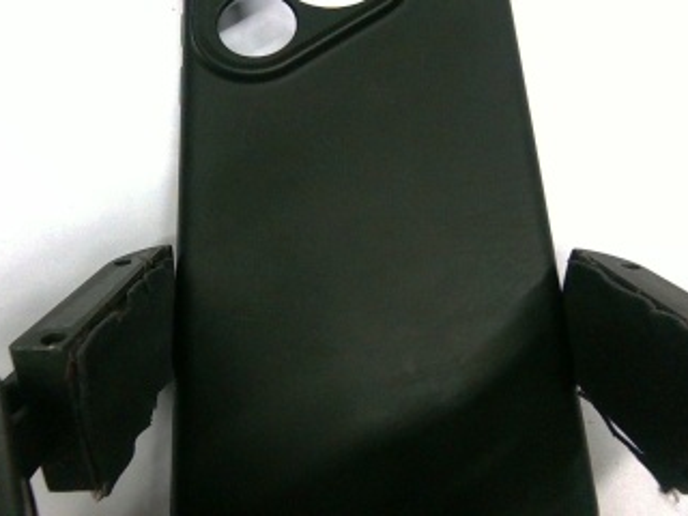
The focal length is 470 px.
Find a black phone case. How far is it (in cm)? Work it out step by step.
Location: (377, 400)
Edges: (181, 258), (553, 258)
Size in pixels = 553 - 181 = 372 px
Actual size: about 7.1 cm
Depth = focal length * actual size / size in pixels = 470 * 7.1 / 372 = 9.0 cm
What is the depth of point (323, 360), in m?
0.088
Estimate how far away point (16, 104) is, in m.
0.111
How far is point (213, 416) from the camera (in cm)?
8.5
